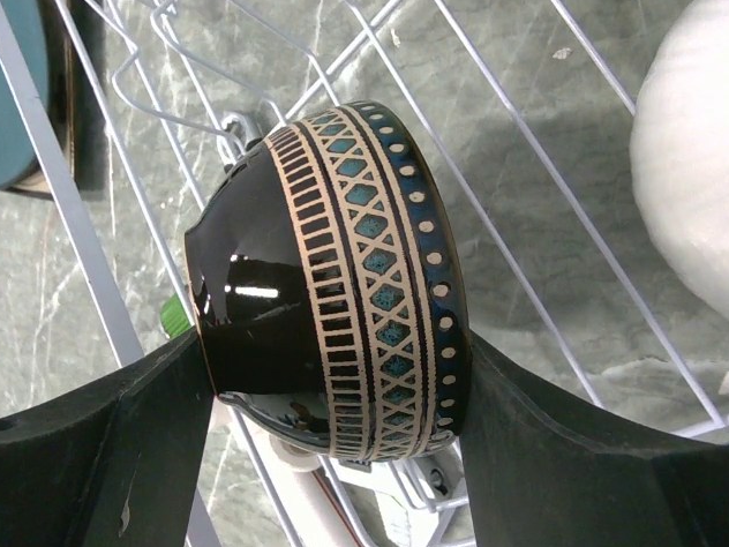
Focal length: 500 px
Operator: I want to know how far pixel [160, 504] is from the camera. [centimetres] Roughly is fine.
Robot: I'd say 10 cm.
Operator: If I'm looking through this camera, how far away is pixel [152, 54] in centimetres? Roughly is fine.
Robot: Depth: 34 cm.
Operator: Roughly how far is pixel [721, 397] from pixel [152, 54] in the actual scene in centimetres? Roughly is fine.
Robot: Approximately 37 cm.
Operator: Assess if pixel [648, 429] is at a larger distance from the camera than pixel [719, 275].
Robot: No
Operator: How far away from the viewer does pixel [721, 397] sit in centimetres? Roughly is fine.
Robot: Its depth is about 18 cm.
